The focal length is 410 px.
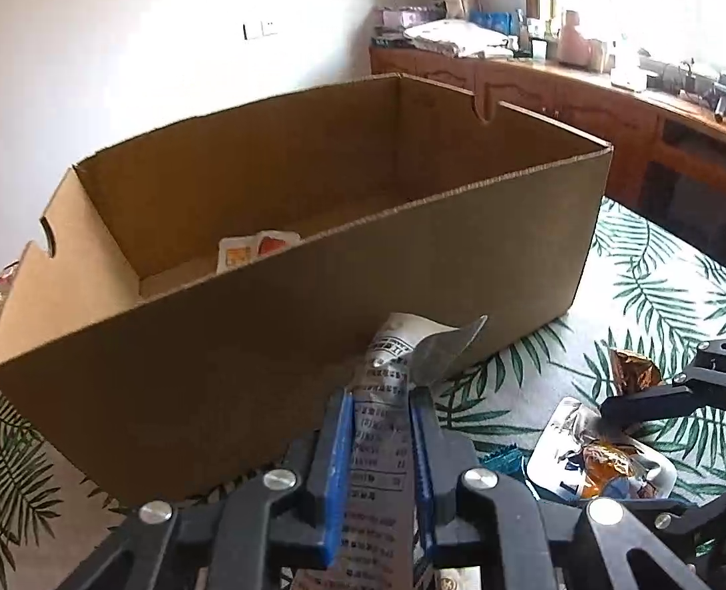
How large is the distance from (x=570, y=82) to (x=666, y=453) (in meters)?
1.335

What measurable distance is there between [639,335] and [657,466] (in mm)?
110

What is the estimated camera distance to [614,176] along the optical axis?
1.131 metres

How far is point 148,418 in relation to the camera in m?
0.137

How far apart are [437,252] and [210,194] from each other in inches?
9.58

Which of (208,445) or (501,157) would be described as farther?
(501,157)

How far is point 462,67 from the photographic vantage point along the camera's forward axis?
58.78 inches

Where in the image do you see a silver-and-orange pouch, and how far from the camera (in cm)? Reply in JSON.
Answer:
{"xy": [593, 455], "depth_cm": 17.2}

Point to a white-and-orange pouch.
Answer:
(256,247)

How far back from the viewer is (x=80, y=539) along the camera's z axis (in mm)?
157

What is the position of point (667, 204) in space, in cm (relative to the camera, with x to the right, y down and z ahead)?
(116.7, -35.3, 122.9)

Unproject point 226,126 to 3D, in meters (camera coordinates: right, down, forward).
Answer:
(-0.113, -0.137, 0.303)

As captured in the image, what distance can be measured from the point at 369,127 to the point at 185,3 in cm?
171.2

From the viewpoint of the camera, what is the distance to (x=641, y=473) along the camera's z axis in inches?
6.07

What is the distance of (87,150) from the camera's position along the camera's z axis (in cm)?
147.3

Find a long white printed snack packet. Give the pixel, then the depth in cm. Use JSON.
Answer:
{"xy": [376, 491], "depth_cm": 9.7}

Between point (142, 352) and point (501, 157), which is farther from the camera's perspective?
point (501, 157)

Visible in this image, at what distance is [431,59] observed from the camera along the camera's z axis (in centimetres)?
161.8

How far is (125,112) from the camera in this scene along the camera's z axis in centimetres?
149.4

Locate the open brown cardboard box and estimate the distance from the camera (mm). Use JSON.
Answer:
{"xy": [266, 331], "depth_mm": 140}

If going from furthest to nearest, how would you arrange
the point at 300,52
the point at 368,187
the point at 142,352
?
the point at 300,52, the point at 368,187, the point at 142,352
